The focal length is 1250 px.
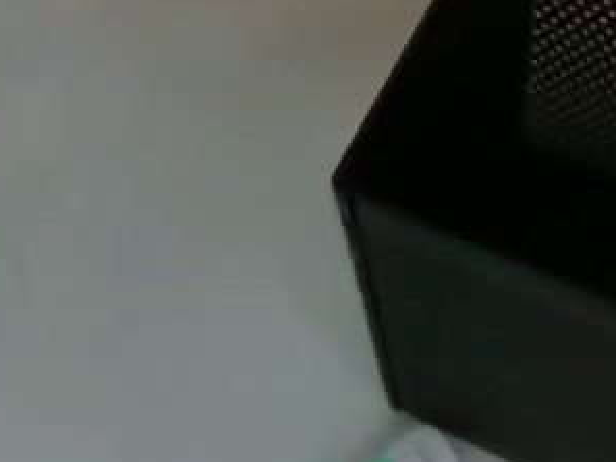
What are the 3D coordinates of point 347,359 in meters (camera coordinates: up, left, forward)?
(-0.030, -0.009, 0.288)

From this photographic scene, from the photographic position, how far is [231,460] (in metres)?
0.281

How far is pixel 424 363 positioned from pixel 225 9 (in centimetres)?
13.5

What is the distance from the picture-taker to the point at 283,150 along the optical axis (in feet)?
1.033

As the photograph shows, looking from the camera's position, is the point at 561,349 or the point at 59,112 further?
the point at 59,112

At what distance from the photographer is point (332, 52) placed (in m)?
0.326

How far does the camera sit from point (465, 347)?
21.9cm

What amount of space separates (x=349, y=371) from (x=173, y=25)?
0.109 metres

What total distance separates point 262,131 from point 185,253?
0.124 ft

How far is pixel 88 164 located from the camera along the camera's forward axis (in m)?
0.321

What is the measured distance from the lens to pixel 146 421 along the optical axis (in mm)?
288

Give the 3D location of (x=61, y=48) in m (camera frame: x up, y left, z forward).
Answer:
(0.048, 0.065, 0.338)

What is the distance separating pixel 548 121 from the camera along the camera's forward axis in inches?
11.14

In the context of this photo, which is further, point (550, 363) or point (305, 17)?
point (305, 17)

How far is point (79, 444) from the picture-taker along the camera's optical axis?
287 mm

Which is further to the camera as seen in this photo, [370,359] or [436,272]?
[370,359]

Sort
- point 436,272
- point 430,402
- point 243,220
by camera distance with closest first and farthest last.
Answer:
point 436,272, point 430,402, point 243,220

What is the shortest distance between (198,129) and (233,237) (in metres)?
0.033

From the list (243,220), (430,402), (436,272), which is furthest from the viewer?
(243,220)

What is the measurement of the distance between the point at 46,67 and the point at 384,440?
0.450ft

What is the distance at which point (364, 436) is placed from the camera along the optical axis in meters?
0.279

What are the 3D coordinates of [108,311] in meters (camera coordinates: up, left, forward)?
(-0.019, 0.048, 0.301)

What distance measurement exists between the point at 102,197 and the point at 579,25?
0.418 ft
